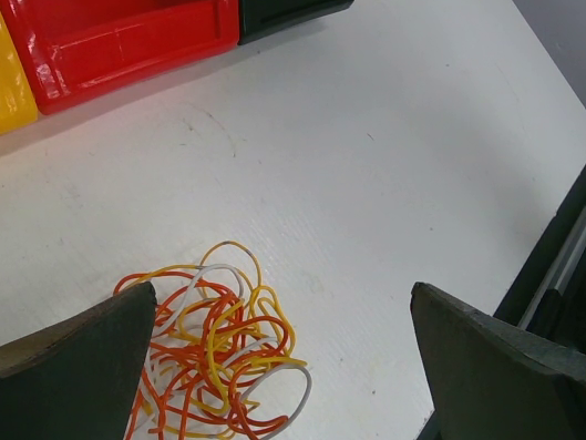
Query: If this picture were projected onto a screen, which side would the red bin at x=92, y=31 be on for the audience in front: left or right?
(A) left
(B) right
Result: A
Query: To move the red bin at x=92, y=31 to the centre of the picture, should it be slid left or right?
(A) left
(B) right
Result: B
